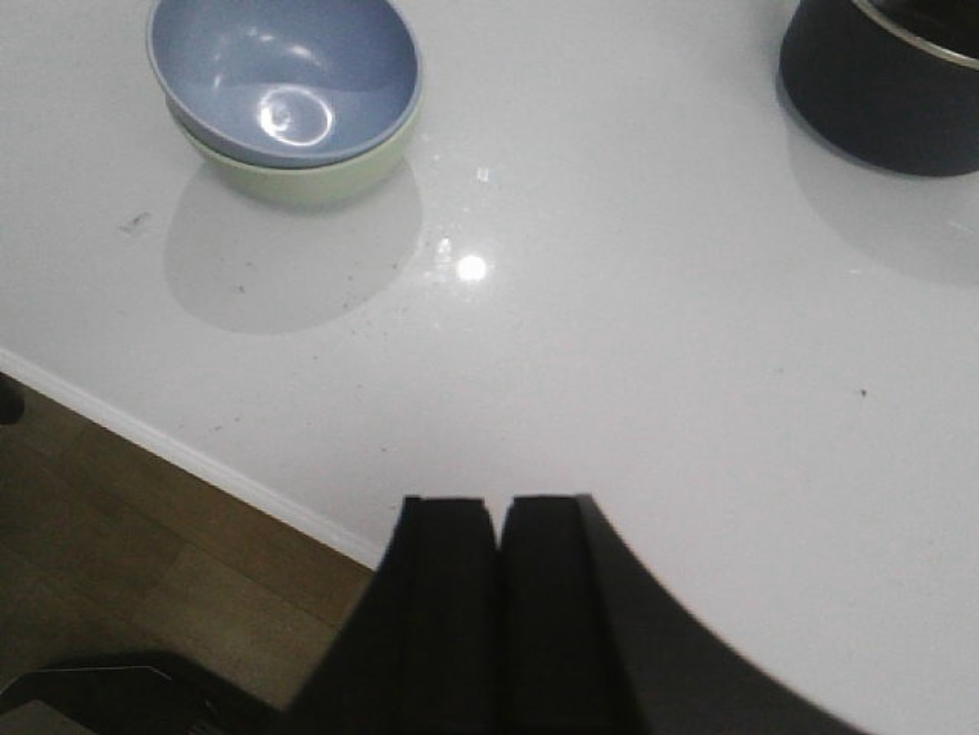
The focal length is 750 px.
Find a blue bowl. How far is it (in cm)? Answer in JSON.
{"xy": [280, 83], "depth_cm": 44.2}
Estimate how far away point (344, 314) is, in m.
0.402
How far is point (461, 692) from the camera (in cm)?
7.4
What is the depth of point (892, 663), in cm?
33.6
